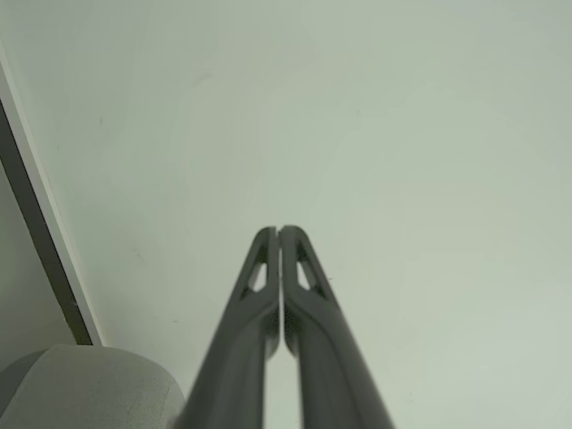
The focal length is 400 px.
Input: Need the farther of the point at (189, 2) and the point at (94, 158) from the camera.
Output: point at (94, 158)
Input: Work out how far the point at (194, 15) is from the camera's viewpoint. (Unit: cm) Number only.
Output: 54.3
Input: Please report the distance between the lens and the point at (193, 171). (Unit: cm) Number only.
Output: 68.6
Input: Find the distance between the point at (117, 88) and the camera. (Unit: cm) Number only.
Output: 60.2
Input: Depth of the point at (373, 282) from the viewer (cm)? Number only.
Output: 83.1
